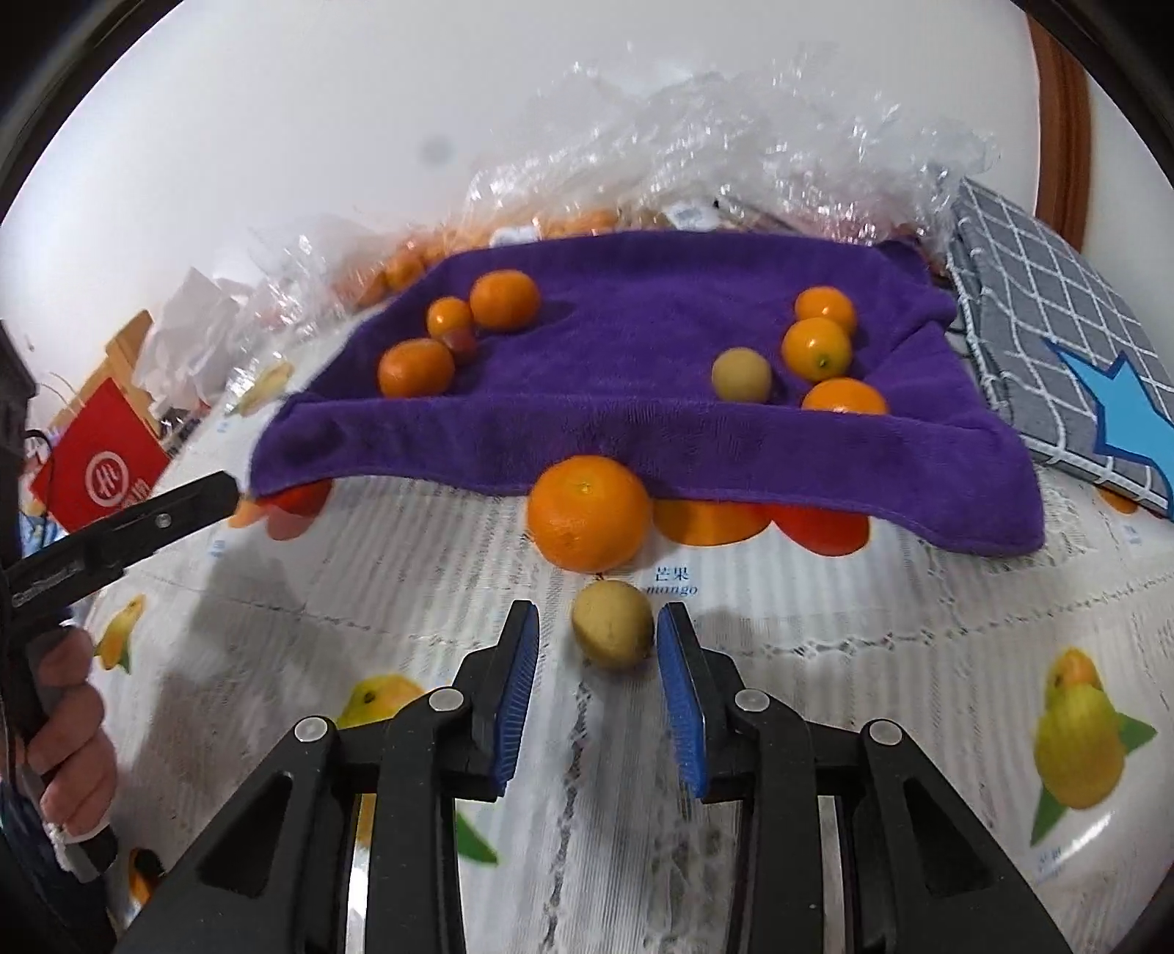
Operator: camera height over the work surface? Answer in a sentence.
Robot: The camera is at 0.131 m.
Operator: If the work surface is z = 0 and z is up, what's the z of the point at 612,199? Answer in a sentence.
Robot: Its height is 0.049 m.
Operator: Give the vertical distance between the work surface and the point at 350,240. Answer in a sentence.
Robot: It's 0.078 m up.
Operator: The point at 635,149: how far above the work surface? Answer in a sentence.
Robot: It's 0.095 m up.
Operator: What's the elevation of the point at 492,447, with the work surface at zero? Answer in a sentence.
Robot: Its height is 0.024 m.
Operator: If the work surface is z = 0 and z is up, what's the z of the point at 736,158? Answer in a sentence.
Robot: It's 0.086 m up.
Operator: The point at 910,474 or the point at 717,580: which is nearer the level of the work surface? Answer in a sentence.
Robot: It's the point at 717,580.
